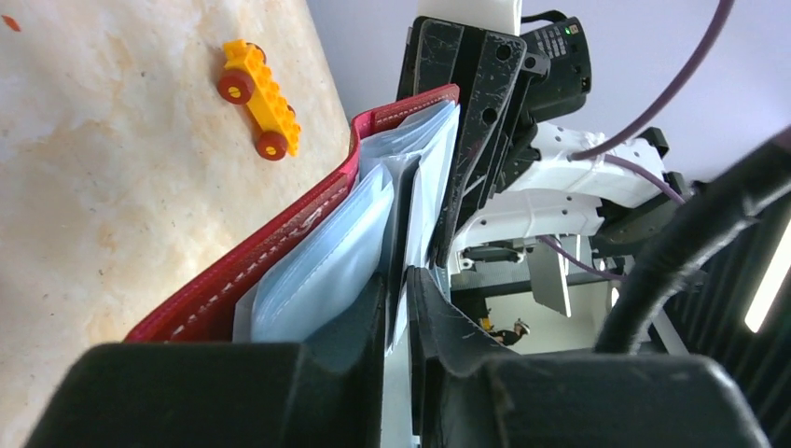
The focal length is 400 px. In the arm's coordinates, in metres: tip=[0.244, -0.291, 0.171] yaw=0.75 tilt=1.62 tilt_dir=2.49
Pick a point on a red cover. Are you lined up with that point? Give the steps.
Red cover: at (193, 317)
Going straight down, the gripper lands at: (63, 345)
Error right in the picture ≈ -0.055 m (measured parallel to the ground, though from here the point appears right of the landing spot)
Error up in the picture ≈ -0.054 m (measured parallel to the ground, though from here the point appears above the landing spot)
Picture right, in the arm's axes = (cos(yaw), sin(yaw)) = (cos(0.75), sin(0.75)) = (0.732, 0.682)
Picture up, in the arm's axes = (-sin(yaw), cos(yaw)) = (-0.682, 0.732)
Move = error right × picture right + error up × picture up = -0.055 × (0.732, 0.682) + (-0.054) × (-0.682, 0.732) = (-0.003, -0.077) m
Target = tip + move = (0.244, -0.291) + (-0.003, -0.077) = (0.241, -0.368) m
Distance to move = √((-0.003)² + (-0.077)²) = 0.077 m
Lined up (within 0.02 m)? 0.077 ≥ 0.02, so no
